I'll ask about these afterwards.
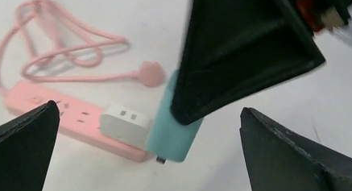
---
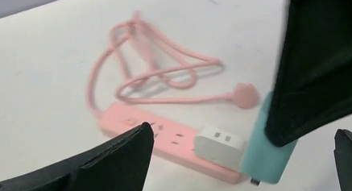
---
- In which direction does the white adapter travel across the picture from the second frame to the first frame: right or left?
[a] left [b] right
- [a]
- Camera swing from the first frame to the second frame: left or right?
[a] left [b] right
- [a]
